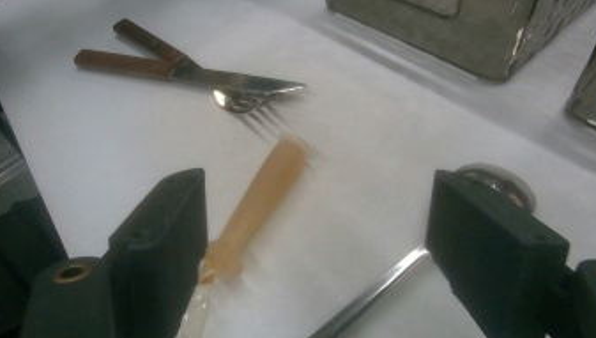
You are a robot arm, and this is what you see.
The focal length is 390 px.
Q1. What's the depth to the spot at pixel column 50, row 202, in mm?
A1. About 228 mm.

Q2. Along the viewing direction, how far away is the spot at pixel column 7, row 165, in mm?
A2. The depth is 1189 mm.

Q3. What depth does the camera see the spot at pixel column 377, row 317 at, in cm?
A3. It's about 16.3 cm away.

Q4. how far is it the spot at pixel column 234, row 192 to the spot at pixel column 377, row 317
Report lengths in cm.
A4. 9.8 cm

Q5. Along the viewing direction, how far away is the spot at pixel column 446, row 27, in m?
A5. The depth is 0.227 m.

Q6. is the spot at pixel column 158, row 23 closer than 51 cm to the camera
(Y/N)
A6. Y

